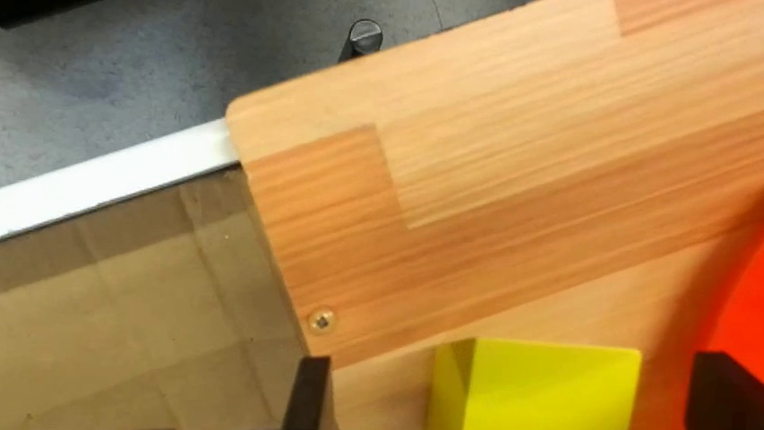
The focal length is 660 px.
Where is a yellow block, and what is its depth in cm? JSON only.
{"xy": [531, 399], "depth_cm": 17.6}
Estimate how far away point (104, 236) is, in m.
0.25
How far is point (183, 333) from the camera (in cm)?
26.5
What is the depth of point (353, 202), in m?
0.18
